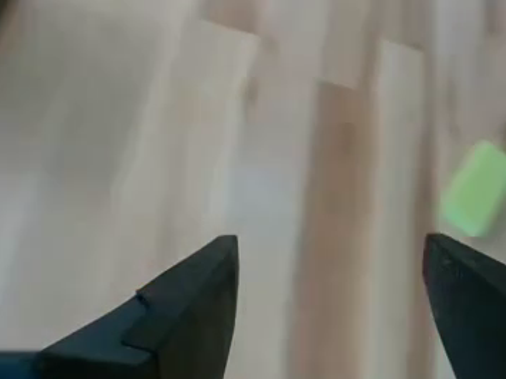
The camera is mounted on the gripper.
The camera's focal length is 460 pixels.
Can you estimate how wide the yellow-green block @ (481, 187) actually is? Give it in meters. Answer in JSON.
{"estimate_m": 0.037}
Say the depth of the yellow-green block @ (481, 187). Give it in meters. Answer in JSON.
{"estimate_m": 0.307}
